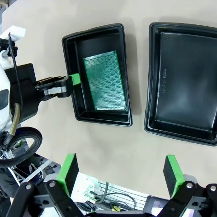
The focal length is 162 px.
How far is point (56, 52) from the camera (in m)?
0.362
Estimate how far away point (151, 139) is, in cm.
33.7
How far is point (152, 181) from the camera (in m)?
0.383
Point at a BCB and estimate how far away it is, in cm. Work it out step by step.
Pixel: (105, 82)
Edge pixels: (99, 54), (110, 110)
Size in the image = √((110 − 99)² + (110 − 54)²) = 57 px
True size ≈ 12.0 cm
Distance from the camera = focal length × true size / size in the image = 162 × 12.0 / 57 = 34.1 cm
